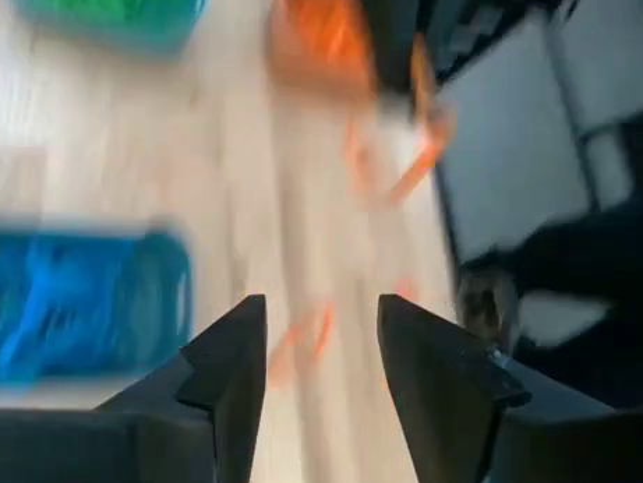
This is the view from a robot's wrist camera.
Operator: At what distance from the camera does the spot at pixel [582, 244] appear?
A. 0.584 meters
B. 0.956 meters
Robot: B
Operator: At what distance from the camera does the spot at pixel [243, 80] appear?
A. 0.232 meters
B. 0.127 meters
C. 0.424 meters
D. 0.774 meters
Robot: C
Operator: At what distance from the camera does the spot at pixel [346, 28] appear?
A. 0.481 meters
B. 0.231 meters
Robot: A
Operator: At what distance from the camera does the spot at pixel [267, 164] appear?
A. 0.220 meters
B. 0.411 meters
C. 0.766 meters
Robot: B
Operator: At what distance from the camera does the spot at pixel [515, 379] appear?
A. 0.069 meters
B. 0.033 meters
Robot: A
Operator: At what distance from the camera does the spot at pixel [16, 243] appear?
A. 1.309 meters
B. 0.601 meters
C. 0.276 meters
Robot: C
